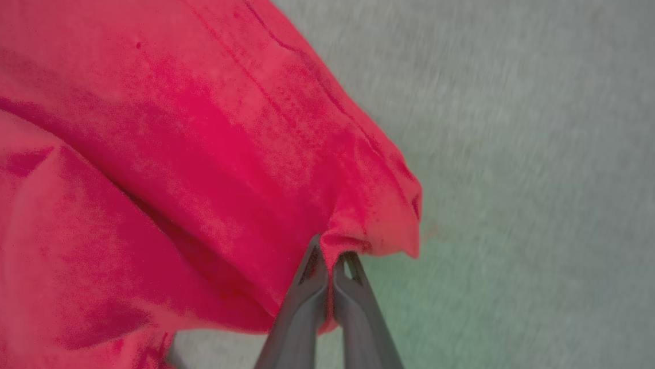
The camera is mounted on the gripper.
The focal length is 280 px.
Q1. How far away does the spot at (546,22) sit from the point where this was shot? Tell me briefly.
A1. The range from the camera to the spot at (546,22) is 12.7 cm.

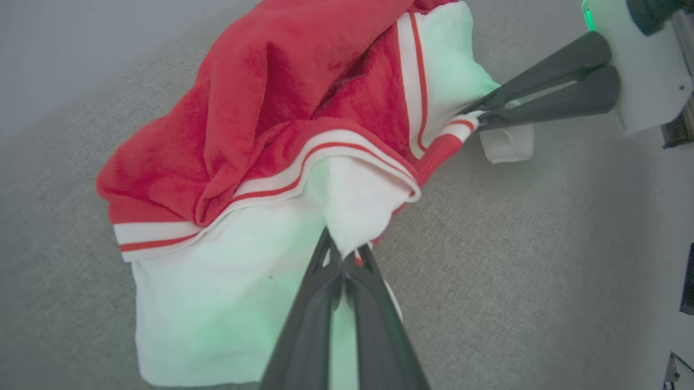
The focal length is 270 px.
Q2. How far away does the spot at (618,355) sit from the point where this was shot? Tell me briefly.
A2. The range from the camera to the spot at (618,355) is 17.5 cm.

